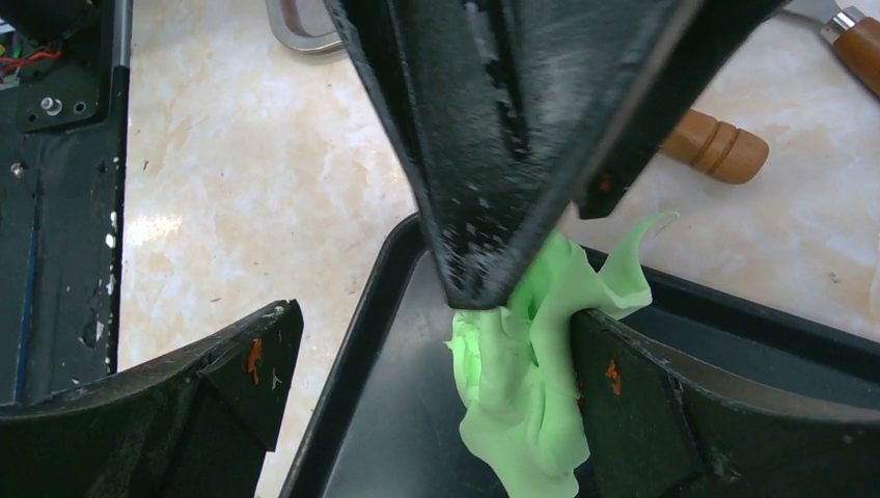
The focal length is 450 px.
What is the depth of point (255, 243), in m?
0.300
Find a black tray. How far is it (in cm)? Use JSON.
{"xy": [383, 450], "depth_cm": 25.6}
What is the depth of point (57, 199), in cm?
32.8
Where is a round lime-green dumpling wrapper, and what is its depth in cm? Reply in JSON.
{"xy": [521, 430], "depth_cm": 13.8}
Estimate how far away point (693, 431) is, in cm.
7.6
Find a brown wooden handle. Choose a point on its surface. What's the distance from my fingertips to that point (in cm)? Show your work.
Where the fingertips would meet: pixel (428, 314), depth ≈ 14.9 cm
Brown wooden handle: pixel (716, 147), depth ≈ 24.4 cm
Ahead = object depth − fingertip depth = 24.4 − 14.9 = 9.5 cm
Right of the fingertips ≈ 15.5 cm
Down from the fingertips ≈ -7.8 cm
Straight-line distance = √(ahead² + right² + down²) = √(9.5² + 15.5² + (-7.8)²) = 19.8 cm
